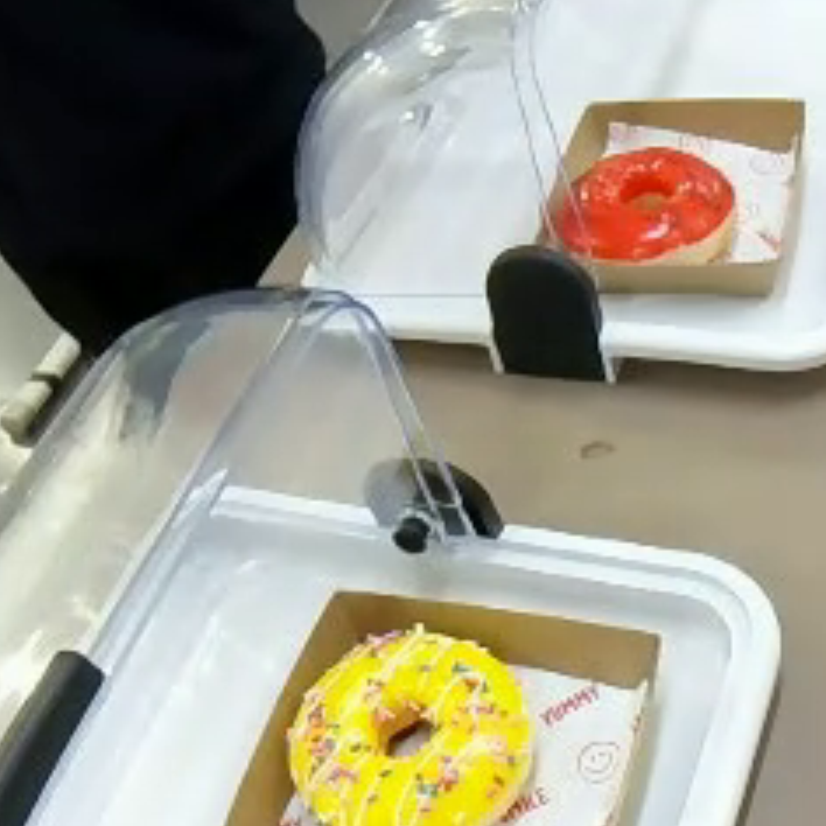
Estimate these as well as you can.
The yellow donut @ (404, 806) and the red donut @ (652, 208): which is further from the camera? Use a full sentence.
Comparing how far the yellow donut @ (404, 806) and the red donut @ (652, 208) are from the camera, the farther is the red donut.
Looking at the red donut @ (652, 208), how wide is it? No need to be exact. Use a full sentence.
For the red donut @ (652, 208), the width is 8 centimetres.
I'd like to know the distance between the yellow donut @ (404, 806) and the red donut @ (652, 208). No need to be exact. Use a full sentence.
The yellow donut @ (404, 806) and the red donut @ (652, 208) are 34 centimetres apart.
